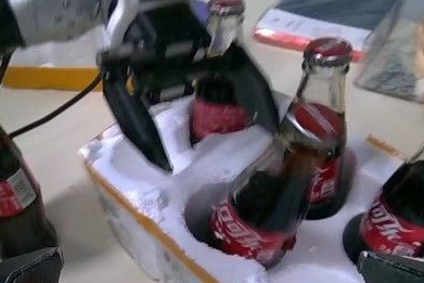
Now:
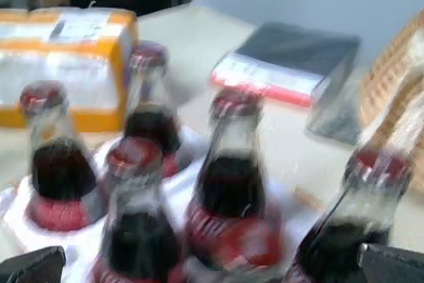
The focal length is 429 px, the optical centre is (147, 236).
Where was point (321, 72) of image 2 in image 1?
[367, 26]
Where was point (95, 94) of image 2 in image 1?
hidden
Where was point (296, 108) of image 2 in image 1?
hidden
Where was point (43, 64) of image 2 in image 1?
hidden
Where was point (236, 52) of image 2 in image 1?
[278, 7]
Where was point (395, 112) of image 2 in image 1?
out of view
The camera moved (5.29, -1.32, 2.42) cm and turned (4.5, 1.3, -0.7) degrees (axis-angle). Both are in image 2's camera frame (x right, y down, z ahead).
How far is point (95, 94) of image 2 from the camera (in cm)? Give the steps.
In image 1: hidden, so can't triangulate
Estimated depth ~ 51.7 cm
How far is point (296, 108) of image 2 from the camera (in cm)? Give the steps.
In image 1: hidden, so can't triangulate
Estimated depth ~ 57.0 cm
